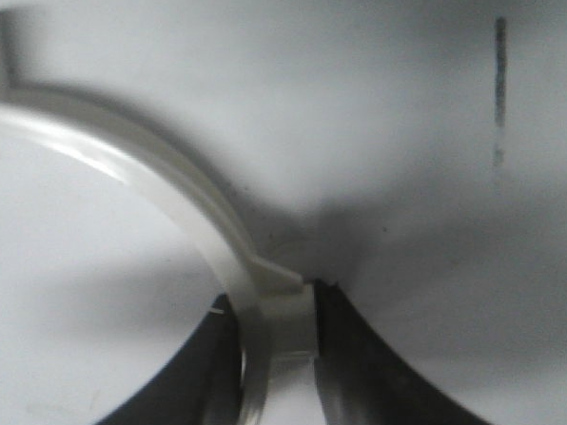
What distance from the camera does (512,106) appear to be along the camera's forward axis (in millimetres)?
114

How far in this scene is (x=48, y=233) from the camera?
119 millimetres

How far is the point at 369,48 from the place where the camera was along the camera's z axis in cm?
10.9

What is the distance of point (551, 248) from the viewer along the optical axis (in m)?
0.127

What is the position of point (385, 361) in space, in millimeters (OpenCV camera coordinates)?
(18, 26, 82)

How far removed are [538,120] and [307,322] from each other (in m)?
0.074

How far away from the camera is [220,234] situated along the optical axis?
0.341 feet

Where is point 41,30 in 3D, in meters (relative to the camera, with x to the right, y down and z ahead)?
(-0.054, -0.041, 0.104)

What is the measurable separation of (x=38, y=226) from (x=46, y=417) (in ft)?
0.205

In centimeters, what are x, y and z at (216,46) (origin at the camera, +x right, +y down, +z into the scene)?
(-1.5, -3.8, 10.6)

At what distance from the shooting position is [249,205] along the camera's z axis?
119mm

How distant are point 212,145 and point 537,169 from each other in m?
0.082

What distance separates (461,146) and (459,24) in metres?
0.029

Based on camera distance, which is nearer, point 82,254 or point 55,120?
point 55,120

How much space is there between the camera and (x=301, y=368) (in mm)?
132

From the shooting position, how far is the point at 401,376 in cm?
7.7

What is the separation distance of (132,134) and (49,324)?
0.202ft

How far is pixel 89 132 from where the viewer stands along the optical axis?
0.327 feet

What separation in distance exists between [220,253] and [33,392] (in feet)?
0.261

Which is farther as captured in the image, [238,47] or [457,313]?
[457,313]
